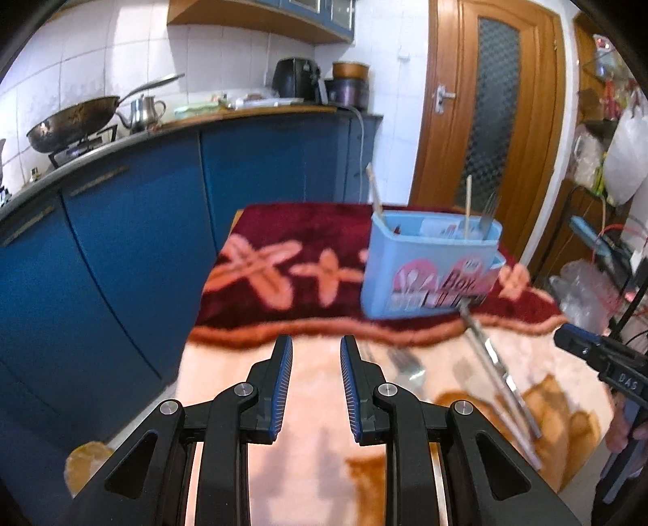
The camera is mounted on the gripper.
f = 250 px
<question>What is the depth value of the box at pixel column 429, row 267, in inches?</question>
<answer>9.5 inches.</answer>
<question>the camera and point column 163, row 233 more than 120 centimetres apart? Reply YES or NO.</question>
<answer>NO.</answer>
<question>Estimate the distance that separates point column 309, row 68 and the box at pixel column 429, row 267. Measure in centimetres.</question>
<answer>120.4 centimetres.</answer>
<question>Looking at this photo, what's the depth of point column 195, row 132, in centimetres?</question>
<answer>50.0 centimetres.</answer>
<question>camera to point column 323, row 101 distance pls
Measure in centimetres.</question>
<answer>99.6 centimetres.</answer>
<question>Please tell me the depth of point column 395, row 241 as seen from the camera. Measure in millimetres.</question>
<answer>224 millimetres.</answer>
